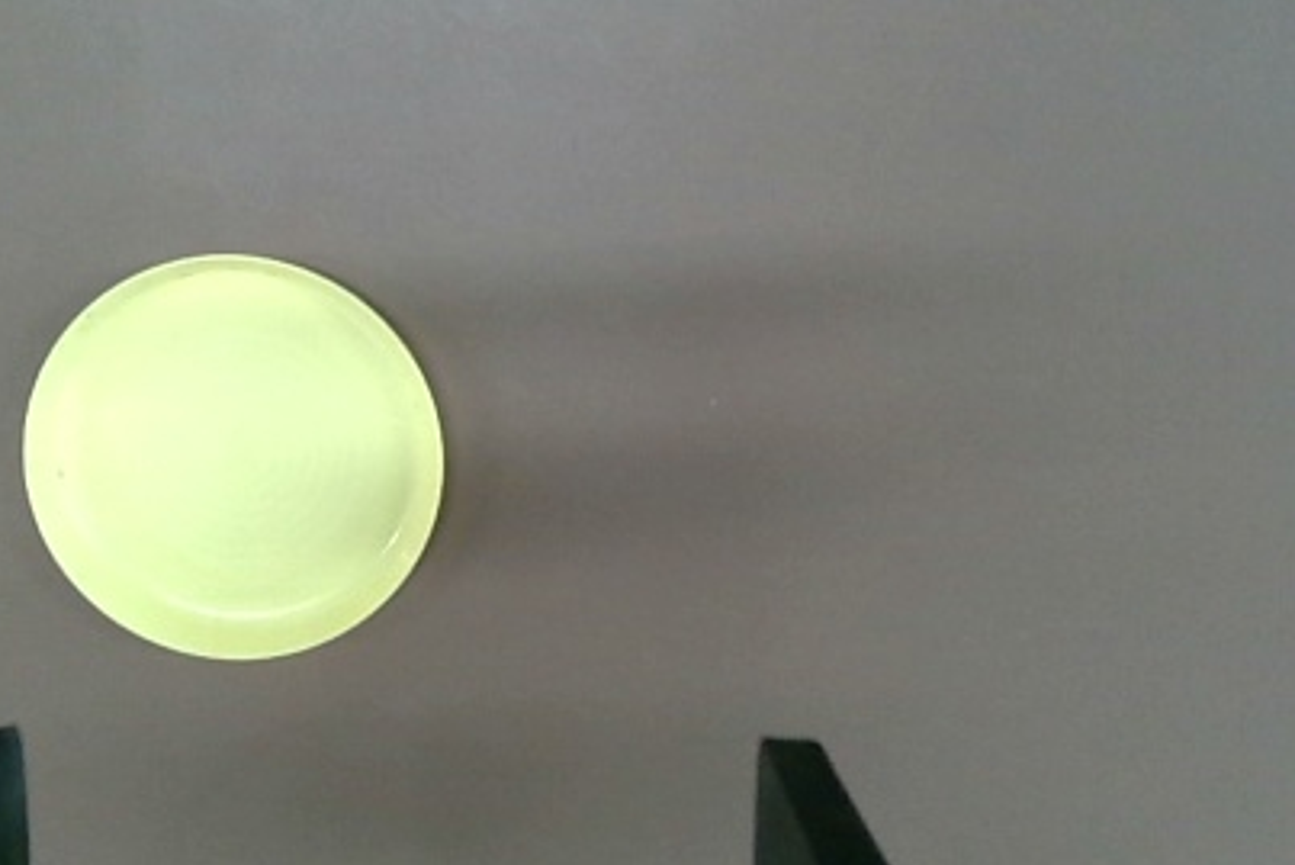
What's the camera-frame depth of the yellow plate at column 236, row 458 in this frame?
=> 56.3 cm
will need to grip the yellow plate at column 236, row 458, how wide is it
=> 18.7 cm
